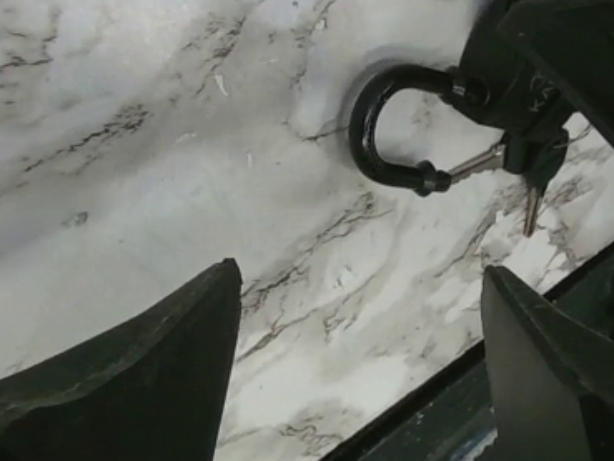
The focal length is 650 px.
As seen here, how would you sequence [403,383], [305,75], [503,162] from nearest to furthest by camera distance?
[305,75]
[503,162]
[403,383]

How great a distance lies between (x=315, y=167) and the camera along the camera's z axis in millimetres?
214

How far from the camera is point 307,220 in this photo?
0.221 metres

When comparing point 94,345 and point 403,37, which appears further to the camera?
point 403,37

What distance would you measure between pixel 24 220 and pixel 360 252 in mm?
120

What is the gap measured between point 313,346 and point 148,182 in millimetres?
102

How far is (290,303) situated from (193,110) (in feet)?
0.272

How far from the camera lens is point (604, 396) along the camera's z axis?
0.073 meters

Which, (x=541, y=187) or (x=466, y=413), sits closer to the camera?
(x=541, y=187)

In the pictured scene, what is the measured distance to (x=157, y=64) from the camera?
16.7 centimetres

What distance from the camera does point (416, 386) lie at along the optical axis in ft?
1.019

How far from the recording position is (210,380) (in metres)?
0.121

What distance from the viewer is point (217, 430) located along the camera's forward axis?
5.05 inches

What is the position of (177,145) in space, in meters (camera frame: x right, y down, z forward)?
(-0.034, -0.023, 0.180)

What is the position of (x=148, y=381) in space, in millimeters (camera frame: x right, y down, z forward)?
(-21, 20, 92)

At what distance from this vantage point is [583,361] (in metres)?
0.086

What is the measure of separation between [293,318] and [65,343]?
7.9 cm

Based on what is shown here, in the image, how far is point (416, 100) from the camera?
23.0 cm

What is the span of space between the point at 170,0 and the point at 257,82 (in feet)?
0.112

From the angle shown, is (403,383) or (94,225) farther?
(403,383)

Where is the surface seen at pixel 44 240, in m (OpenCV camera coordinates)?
(-0.064, 0.002, 0.169)

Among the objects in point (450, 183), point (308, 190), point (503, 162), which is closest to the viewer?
point (308, 190)

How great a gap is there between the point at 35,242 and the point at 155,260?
0.110 ft
